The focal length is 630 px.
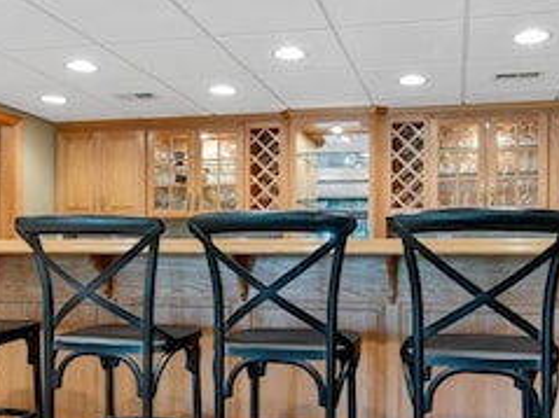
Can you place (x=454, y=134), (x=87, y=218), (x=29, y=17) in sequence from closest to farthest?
1. (x=87, y=218)
2. (x=29, y=17)
3. (x=454, y=134)

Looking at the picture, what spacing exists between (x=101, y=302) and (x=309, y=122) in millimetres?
3273

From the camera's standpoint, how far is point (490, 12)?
2.98 m

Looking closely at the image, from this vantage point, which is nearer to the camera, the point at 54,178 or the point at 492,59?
the point at 492,59

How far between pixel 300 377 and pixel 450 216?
44.9 inches

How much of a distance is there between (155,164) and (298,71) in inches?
75.7

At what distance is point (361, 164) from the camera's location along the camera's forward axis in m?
5.17

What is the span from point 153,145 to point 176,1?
2623 millimetres

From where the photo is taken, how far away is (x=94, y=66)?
13.1 feet

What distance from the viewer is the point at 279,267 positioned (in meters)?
2.53

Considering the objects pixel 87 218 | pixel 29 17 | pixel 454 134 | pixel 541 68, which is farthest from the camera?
pixel 454 134

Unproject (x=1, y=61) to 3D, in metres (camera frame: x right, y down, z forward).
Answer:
(-1.61, -0.85, 3.92)

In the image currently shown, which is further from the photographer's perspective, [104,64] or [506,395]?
[104,64]

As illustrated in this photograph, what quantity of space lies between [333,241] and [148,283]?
1.95ft

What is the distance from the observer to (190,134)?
541 cm

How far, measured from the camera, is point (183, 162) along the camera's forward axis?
544 cm

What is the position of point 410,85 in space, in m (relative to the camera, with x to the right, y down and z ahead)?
(0.90, -0.82, 4.27)

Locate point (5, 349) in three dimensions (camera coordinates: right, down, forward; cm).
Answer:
(-121, 64, 289)

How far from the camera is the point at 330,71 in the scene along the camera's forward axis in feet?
13.1

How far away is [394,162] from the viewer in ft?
16.2

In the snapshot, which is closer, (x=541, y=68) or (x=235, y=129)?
(x=541, y=68)

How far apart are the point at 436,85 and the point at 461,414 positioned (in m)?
2.56

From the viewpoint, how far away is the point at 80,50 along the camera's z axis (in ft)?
12.1
